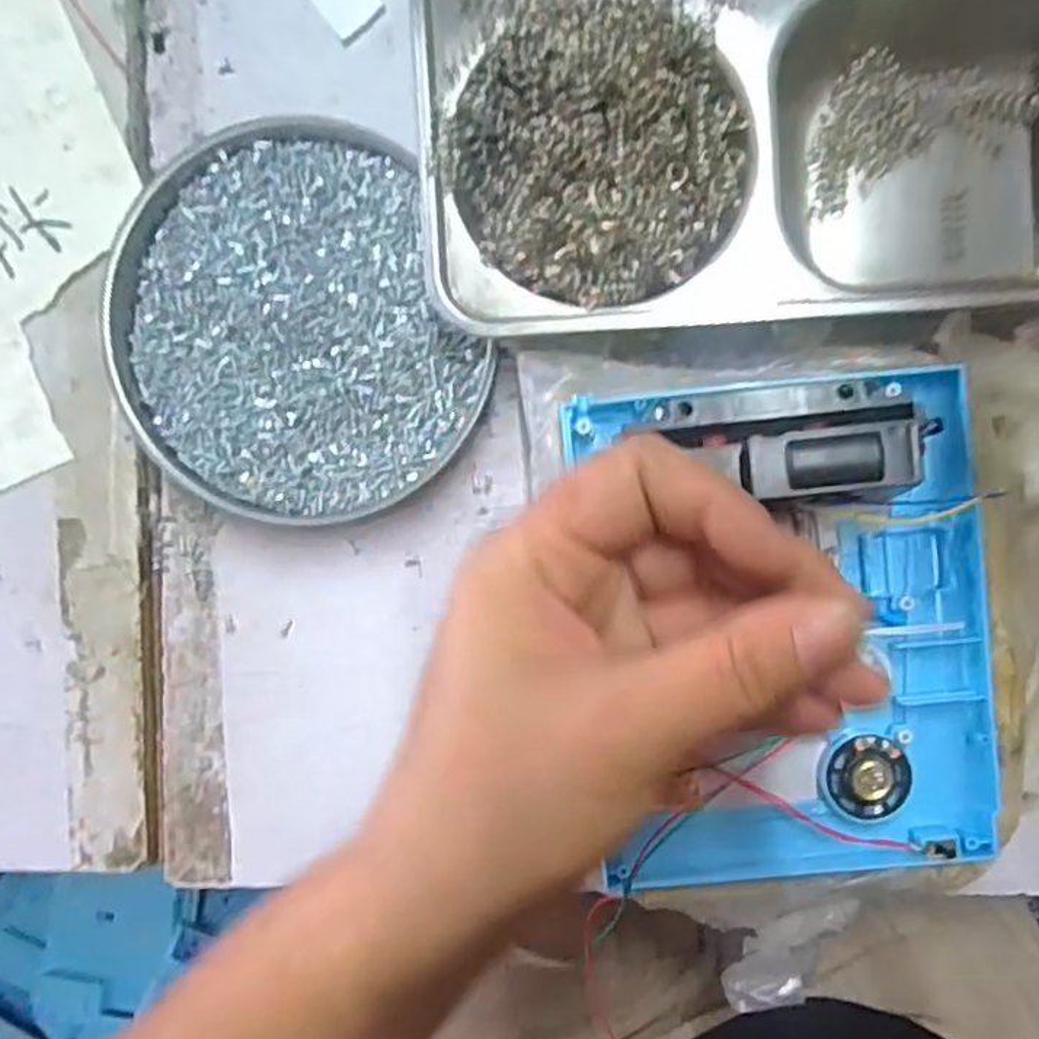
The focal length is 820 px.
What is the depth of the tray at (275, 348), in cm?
29.6
